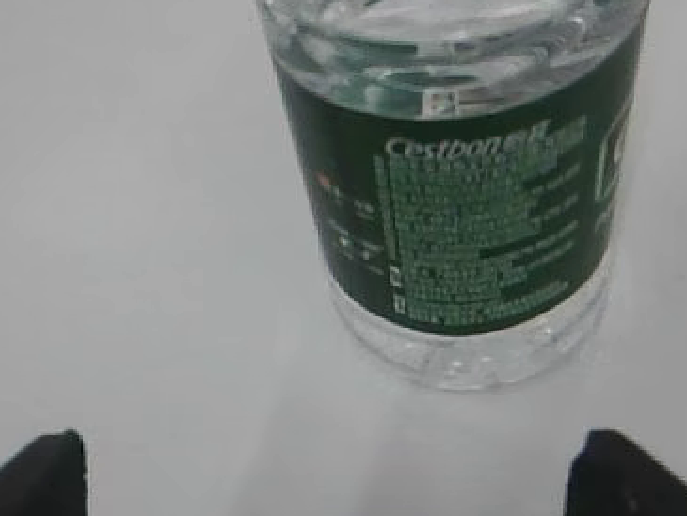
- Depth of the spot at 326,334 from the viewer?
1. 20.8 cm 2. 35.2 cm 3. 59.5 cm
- 1.
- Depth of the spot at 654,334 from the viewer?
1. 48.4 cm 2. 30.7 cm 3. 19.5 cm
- 3.
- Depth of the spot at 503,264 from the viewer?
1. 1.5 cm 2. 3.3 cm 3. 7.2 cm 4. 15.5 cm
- 4.
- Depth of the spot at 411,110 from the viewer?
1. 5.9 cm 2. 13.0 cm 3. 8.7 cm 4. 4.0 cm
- 2.
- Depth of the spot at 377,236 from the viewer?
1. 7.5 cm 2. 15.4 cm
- 2.
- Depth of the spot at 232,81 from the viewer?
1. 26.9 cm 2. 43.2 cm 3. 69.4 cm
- 1.
